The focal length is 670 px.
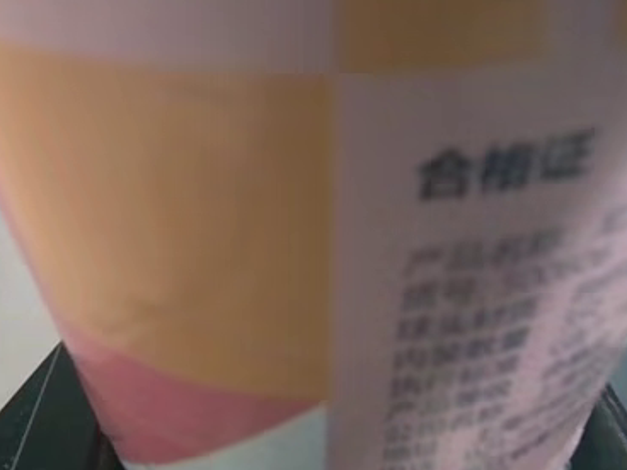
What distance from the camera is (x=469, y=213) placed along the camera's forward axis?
47 millimetres

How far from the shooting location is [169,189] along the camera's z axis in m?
0.047

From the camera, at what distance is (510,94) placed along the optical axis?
0.042m

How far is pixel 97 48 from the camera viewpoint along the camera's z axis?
42 millimetres

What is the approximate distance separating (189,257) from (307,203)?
0.011 meters

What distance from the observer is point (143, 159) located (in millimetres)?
46

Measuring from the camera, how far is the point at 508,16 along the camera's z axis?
0.131 ft

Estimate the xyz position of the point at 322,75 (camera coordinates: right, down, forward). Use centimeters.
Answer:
(0.0, -1.0, 4.1)

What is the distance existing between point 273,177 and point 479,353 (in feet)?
0.078

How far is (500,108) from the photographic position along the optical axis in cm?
4.3

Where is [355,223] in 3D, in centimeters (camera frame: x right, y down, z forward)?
(0.3, -0.1, 4.6)

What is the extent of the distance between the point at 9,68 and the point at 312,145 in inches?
0.89

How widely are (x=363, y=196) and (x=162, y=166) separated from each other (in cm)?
1.4

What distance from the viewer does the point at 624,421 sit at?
0.205 ft

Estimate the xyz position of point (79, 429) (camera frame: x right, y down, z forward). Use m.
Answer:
(-0.022, 0.019, 0.062)

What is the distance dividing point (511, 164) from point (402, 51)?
0.44 inches

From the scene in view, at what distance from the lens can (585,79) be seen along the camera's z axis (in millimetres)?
43
